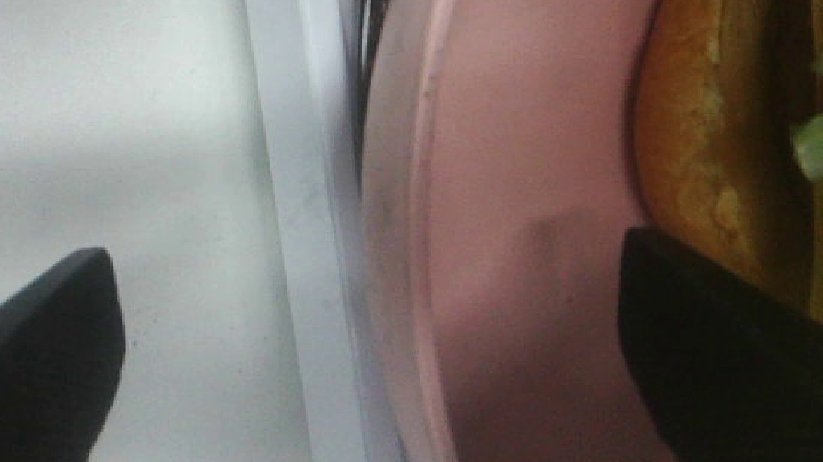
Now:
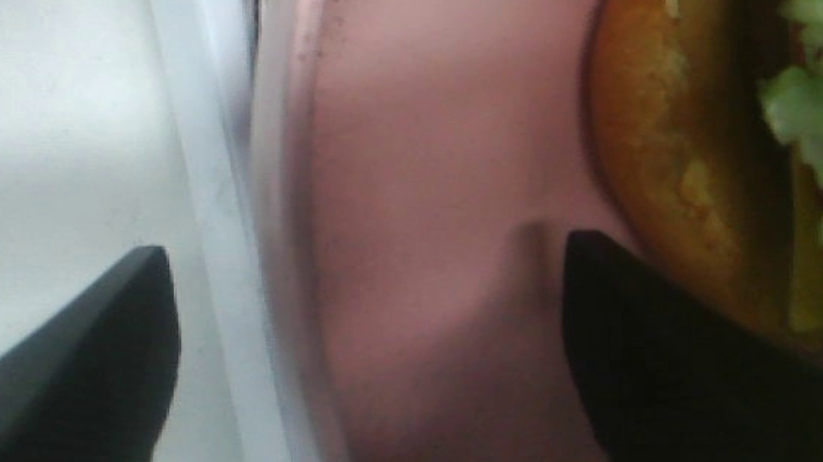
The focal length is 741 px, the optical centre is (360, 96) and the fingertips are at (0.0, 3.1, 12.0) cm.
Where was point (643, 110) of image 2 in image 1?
[685, 143]
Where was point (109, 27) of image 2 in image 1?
[205, 47]
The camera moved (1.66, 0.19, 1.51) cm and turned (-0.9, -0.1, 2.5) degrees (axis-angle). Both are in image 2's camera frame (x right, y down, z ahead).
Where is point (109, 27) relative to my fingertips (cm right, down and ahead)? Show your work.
In image 1: (205, 47)
Lens distortion: small
With the camera's turn undone = (205, 47) rotated by (0.9, 0.1, -2.5) degrees = (204, 42)
Shift in x = 204 - 109 = 95 px
Pixels from centre = 204 - 360 = -156 px
Depth = (focal length · move right - pixels from centre · move ahead) / shift = (741 · 1.66 - (-156) · 1.51) / 95 = (1230.06 - (-235.56)) / 95 = 1465.62 / 95 = 15.4 cm
Right of the camera = (x - centre x) · depth / focal length = (109 - 360) · 15.4 / 741 = -5.2 cm
Down from the camera = (y - centre y) · depth / focal length = (27 - 96) · 15.4 / 741 = -1.4 cm
From the fingertips = (right, down, depth) - fingertips = (-5.2, -1.4, 15.4) - (0.0, 3.1, 12.0) = (-5.2, -4.5, 3.4) cm
Would the fingertips close on that exact spot? no
